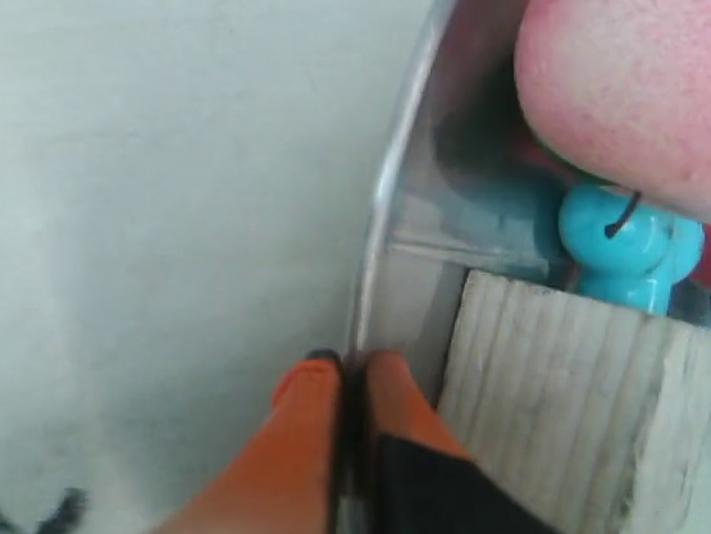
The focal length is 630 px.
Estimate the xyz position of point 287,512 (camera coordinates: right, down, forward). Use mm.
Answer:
(-7, 26, 69)

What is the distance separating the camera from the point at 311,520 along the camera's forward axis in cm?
6.8

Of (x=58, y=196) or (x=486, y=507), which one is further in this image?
(x=58, y=196)

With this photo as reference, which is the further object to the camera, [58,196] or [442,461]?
[58,196]

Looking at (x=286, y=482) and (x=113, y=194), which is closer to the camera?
(x=286, y=482)

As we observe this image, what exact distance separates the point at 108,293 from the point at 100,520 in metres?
0.051

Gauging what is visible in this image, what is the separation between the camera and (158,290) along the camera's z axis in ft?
0.531

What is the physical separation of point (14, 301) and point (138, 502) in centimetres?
5.5

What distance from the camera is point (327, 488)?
0.078 meters

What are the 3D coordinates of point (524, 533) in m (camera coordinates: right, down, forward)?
(0.017, 0.027, 0.066)

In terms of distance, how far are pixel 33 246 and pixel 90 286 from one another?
0.051 ft

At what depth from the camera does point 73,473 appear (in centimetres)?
14.5

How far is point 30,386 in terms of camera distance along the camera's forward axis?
143mm

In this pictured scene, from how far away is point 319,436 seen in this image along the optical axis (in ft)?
0.284

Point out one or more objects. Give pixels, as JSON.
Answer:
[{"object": "wooden cube", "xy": [577, 397]}]

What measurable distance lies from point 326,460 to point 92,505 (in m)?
0.089

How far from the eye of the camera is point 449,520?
69 millimetres

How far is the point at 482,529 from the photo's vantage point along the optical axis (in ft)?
0.220
